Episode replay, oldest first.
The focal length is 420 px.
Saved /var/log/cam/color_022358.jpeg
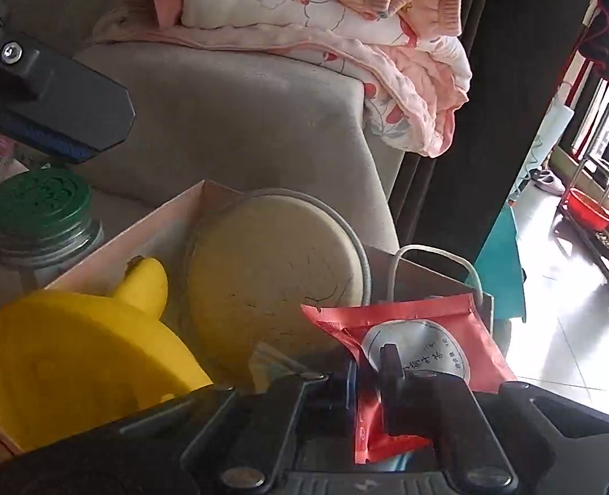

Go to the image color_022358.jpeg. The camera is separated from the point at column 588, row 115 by 2466 mm.
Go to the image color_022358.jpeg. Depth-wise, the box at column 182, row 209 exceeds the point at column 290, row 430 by 178 mm.
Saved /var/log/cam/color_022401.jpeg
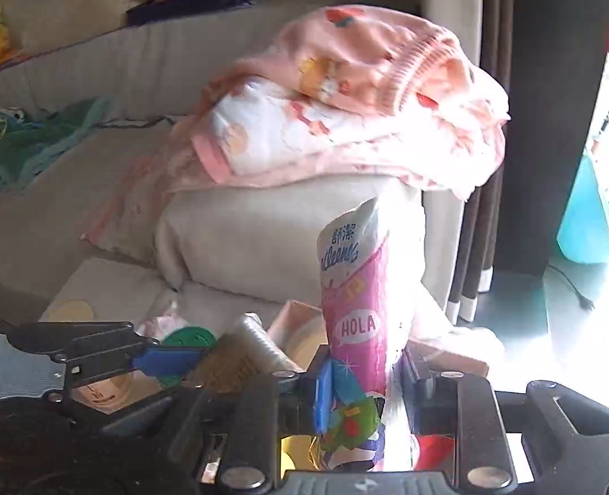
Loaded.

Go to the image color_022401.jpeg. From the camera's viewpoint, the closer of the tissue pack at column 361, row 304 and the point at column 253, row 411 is the point at column 253, row 411.
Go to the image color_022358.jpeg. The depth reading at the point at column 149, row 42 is 293 mm.
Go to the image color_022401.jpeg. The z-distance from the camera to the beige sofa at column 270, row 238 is 401 mm.
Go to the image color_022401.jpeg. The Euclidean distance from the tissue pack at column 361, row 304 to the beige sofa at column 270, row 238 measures 296 mm.
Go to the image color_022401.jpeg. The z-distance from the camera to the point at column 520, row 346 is 934 mm.
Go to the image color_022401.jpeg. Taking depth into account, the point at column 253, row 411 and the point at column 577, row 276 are 1291 mm apart.
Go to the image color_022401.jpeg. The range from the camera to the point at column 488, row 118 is 499 mm.
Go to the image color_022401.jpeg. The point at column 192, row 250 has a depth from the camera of 445 mm.
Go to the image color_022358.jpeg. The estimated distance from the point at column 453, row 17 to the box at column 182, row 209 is 303 mm.
